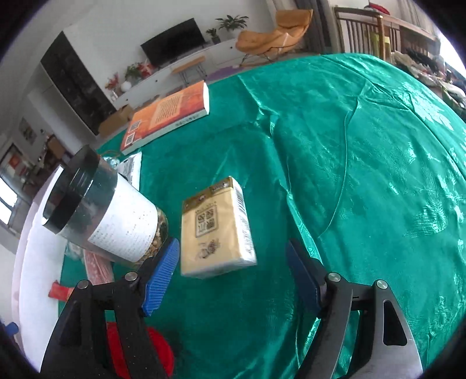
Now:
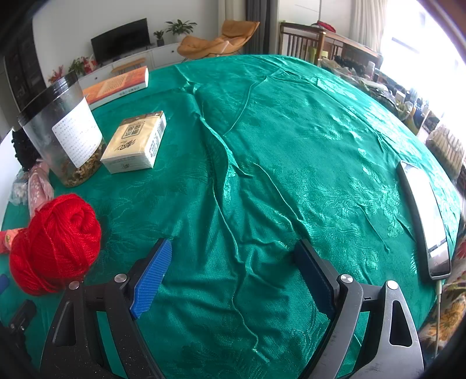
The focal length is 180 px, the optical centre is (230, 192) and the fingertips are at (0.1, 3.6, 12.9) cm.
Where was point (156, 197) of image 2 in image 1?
[234, 328]
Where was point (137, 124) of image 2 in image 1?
[207, 210]
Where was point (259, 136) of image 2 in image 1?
[363, 238]
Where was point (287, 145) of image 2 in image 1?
[392, 255]
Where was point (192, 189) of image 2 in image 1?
[273, 328]
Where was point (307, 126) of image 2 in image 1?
[416, 208]
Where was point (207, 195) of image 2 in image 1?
[289, 337]
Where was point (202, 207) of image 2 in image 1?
[281, 350]
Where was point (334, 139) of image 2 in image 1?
[440, 230]
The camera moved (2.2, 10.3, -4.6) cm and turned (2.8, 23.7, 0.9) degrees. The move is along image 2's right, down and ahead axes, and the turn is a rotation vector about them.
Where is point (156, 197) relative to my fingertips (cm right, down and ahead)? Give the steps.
Match in image 1: (234, 328)
Lens distortion: too large to triangulate
Depth ≈ 14.1 cm
Right of the camera ≈ -6.2 cm
Down from the camera ≈ 0.4 cm
From the fingertips = (right, down, depth) - fingertips = (-6.2, 0.4, 14.1) - (0.1, 3.6, 12.9) = (-6.3, -3.2, 1.2) cm
Would closing now pinch that exact spot? no
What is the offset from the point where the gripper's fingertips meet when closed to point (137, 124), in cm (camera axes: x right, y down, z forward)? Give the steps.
Match in image 1: (207, 210)
Lens distortion: too large to triangulate
Depth ≈ 16.7 cm
Right of the camera ≈ -10.2 cm
Down from the camera ≈ -7.4 cm
From the fingertips = (right, down, depth) - fingertips = (-10.2, -7.4, 16.7) - (0.1, 3.6, 12.9) = (-10.3, -11.0, 3.8) cm
Would closing now pinch that exact spot? no
